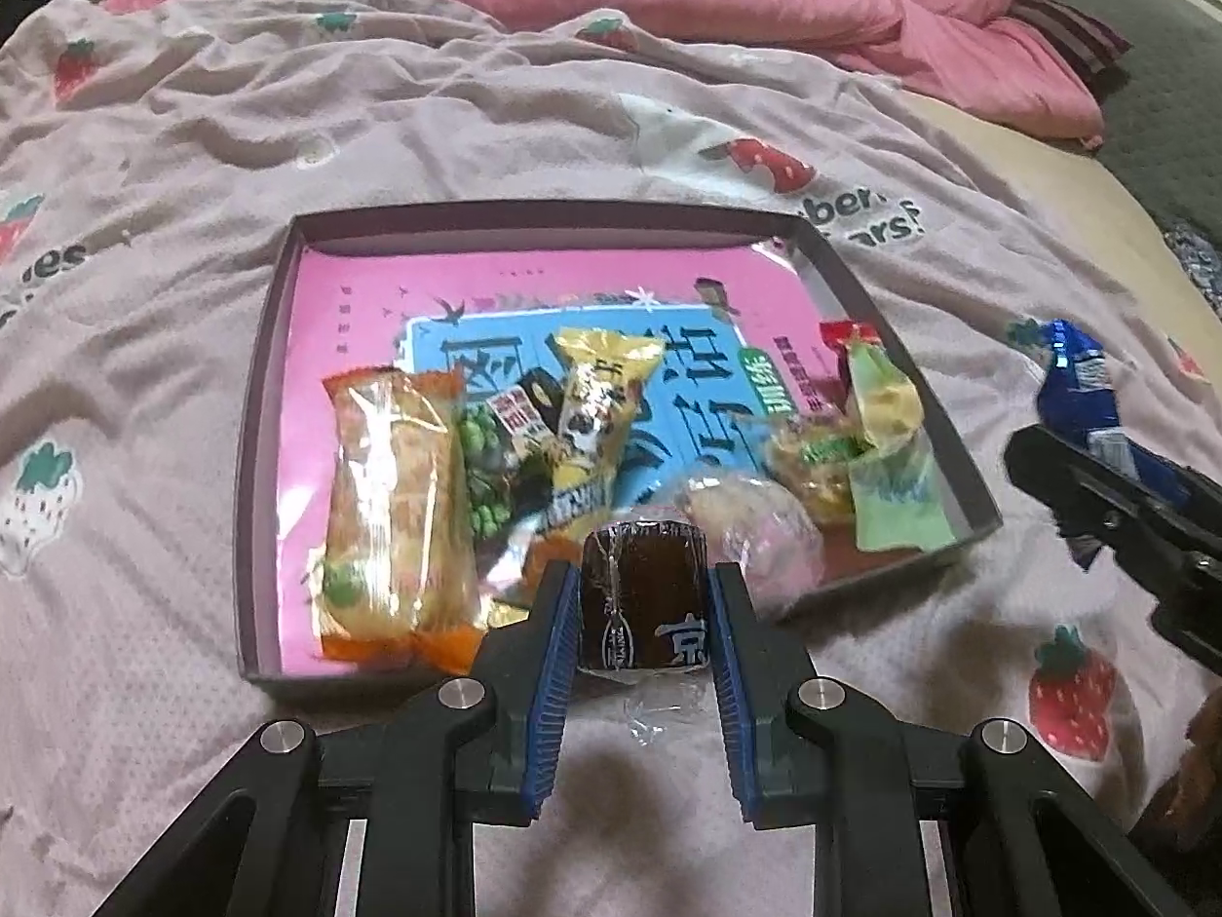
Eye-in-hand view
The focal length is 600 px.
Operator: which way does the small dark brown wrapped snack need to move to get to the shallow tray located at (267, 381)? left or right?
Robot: Left
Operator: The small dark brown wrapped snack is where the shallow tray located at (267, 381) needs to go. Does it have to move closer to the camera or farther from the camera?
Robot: Closer
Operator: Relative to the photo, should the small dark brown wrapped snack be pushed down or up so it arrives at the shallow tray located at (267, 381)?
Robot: Up
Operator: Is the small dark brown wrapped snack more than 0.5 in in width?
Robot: Yes
